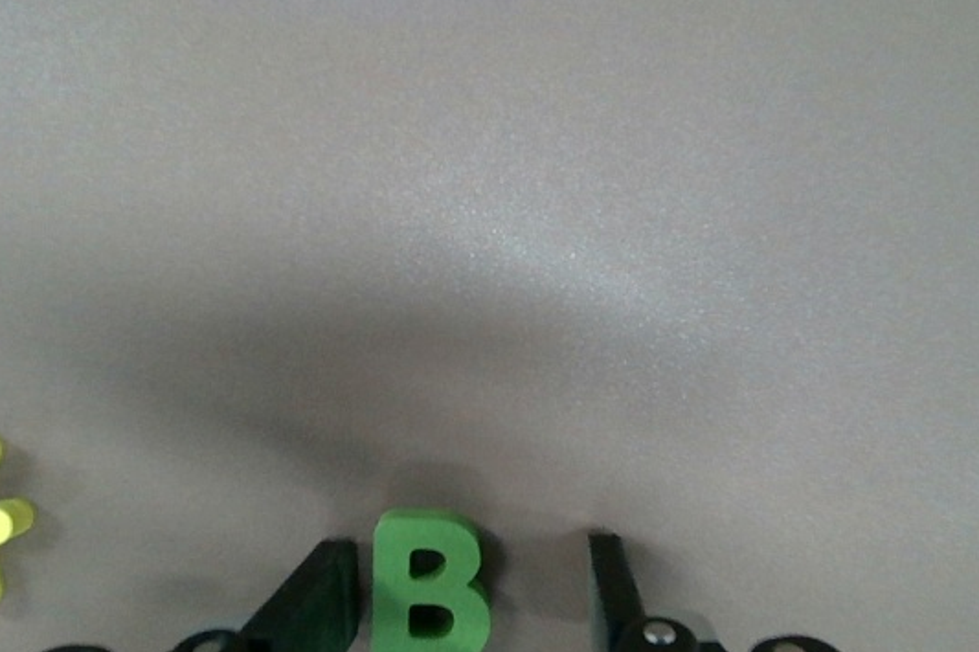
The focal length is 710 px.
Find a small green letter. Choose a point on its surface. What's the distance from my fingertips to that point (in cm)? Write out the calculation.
Where the fingertips would meet: at (469, 570), depth ≈ 16.4 cm
Small green letter: at (432, 621), depth ≈ 14.8 cm
Ahead = object depth - fingertip depth = 14.8 - 16.4 = -1.6 cm
Right of the fingertips ≈ -0.7 cm
Down from the fingertips ≈ 0.5 cm
Distance = √(ahead² + right² + down²) = √((-1.6)² + (-0.7)² + 0.5²) = 1.8 cm
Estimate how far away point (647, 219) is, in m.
0.153
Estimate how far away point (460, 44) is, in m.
0.152
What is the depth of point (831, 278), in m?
0.155
